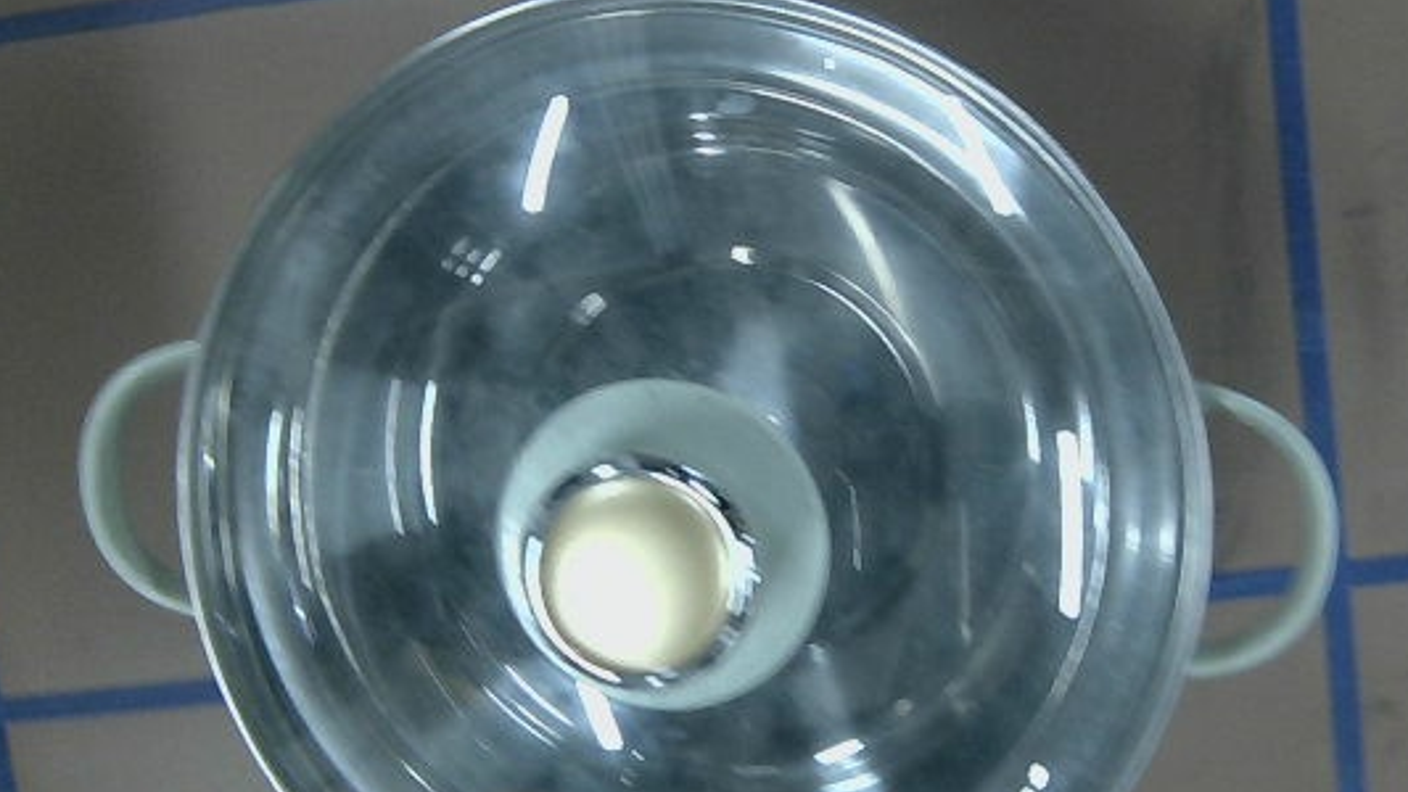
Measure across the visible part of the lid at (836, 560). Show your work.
Physical size ≈ 25.5 cm
Edge pixels: (230, 279), (1167, 714)
Apparent size = √((1167 - 230)² + (714 - 279)²) = 1033 px
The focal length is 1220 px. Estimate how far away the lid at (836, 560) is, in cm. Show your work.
Depth = focal length · physical size / apparent size = 1220 · 25.5 / 1033 = 30.1 cm
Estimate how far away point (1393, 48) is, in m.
0.409
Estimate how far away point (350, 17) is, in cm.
42.4
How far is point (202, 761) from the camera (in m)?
0.453
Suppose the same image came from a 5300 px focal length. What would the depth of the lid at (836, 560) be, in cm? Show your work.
Depth = focal length · physical size / apparent size = 5300 · 25.5 / 1033 = 130.8 cm
